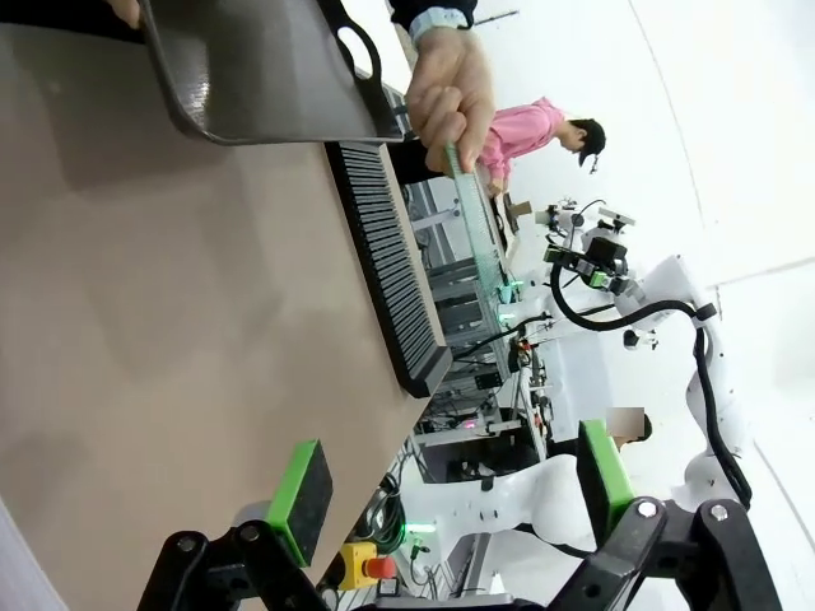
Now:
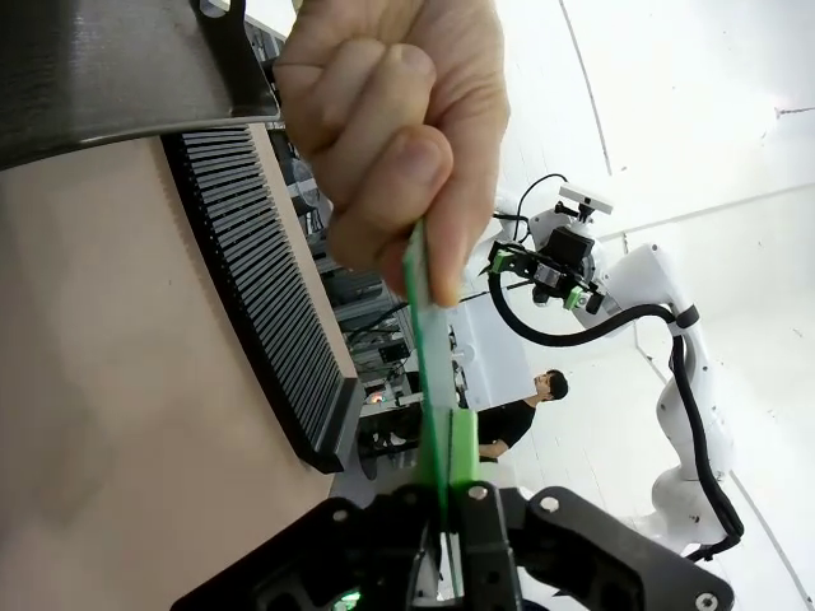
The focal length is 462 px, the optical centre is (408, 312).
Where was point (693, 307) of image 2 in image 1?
[710, 304]
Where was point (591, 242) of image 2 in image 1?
[623, 248]
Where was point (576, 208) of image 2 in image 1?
[611, 222]
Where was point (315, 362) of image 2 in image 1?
[417, 324]
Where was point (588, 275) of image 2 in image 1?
[621, 272]
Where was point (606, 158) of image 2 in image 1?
[700, 211]
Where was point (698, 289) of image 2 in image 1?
[790, 340]
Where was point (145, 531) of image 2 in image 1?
[303, 367]
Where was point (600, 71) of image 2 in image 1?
[693, 125]
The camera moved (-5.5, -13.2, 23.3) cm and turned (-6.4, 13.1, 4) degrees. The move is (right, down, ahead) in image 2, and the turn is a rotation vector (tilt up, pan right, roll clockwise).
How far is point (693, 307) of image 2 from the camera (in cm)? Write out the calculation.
Same point in image 1: (710, 304)
Lens distortion: too large to triangulate
Depth by eye ≈ 63.1 cm
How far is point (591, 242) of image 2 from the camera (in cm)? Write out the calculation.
Same point in image 1: (623, 248)
Lens distortion: too large to triangulate
Depth by eye ≈ 59.5 cm
